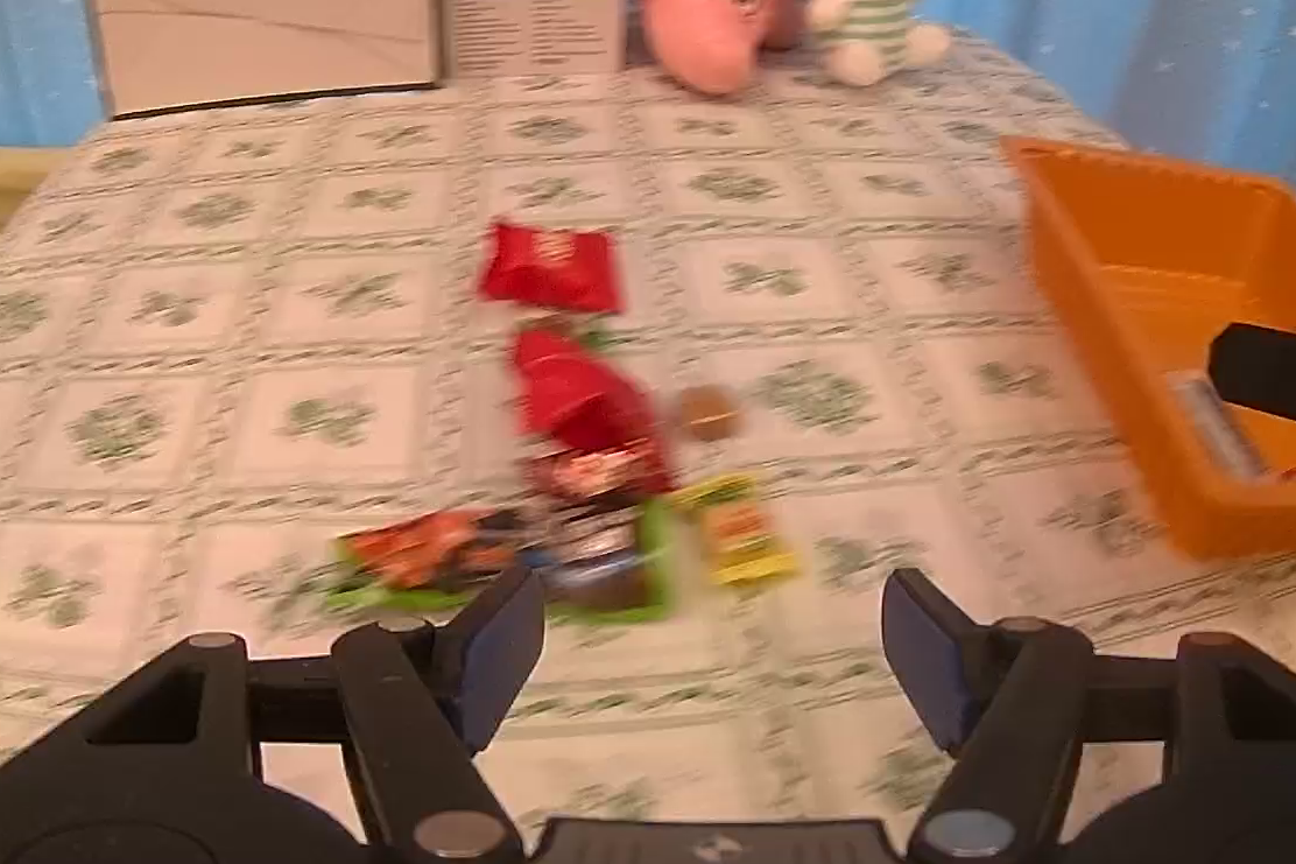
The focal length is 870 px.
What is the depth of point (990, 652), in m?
0.097
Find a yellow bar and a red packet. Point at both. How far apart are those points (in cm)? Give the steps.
Yellow bar: at (739, 541), depth ≈ 29.0 cm
Red packet: at (549, 267), depth ≈ 38.5 cm
Gap across the image ≈ 13.3 cm
Depth gap = 38.5 - 29.0 = 9.5 cm
Distance = √(gap across the image² + depth gap²) = √(13.3² + 9.5²) = 16.3 cm
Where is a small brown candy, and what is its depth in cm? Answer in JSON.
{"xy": [710, 413], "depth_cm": 33.9}
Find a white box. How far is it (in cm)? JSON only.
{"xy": [267, 22], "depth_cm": 51.7}
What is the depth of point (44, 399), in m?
0.312
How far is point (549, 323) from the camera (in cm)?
36.6
